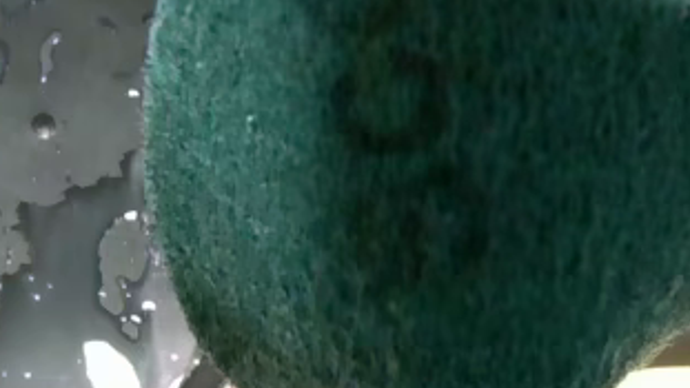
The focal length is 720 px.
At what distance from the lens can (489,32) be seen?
6.4 centimetres

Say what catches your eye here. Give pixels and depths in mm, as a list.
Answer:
- green sponge (473,229): 64 mm

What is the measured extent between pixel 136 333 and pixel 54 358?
0.029 m

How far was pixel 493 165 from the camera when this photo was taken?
0.209 feet

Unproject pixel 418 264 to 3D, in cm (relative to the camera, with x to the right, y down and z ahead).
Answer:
(0.7, 0.6, 6.5)

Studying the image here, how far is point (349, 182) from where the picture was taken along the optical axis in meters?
0.067

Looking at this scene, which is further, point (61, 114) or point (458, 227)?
point (61, 114)

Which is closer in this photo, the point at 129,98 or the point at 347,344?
the point at 347,344

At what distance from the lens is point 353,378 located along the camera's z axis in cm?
6.7

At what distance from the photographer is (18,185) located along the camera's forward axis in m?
0.251

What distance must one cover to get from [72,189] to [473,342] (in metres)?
0.214

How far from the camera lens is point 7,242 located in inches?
9.94

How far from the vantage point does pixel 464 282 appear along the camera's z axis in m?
0.064

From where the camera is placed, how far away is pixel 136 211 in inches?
9.95

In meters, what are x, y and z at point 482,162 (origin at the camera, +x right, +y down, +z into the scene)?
(0.012, -0.003, 0.064)

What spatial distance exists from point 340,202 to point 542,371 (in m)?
0.024

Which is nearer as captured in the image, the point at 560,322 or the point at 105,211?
the point at 560,322
